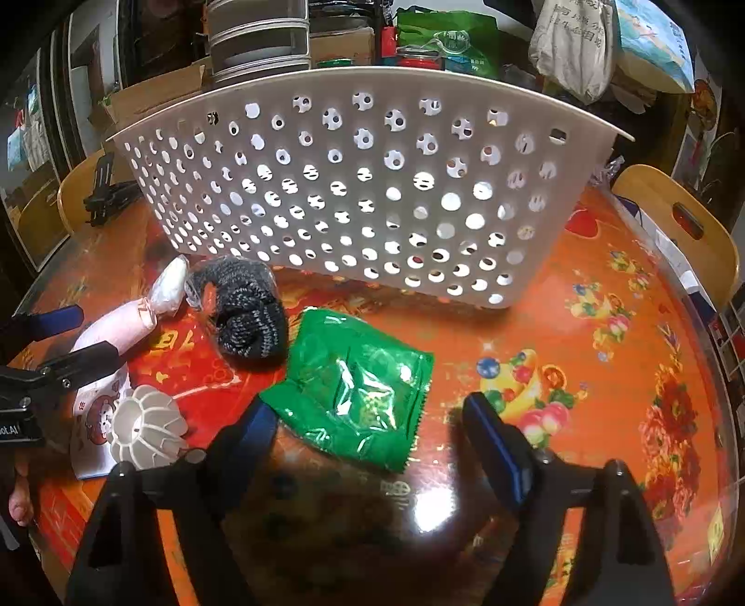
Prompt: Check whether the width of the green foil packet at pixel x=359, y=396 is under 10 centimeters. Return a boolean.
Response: True

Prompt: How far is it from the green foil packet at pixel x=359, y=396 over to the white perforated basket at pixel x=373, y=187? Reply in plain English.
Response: 8.6 centimeters

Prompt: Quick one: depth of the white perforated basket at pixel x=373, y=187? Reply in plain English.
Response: Maybe 10.7 centimeters.

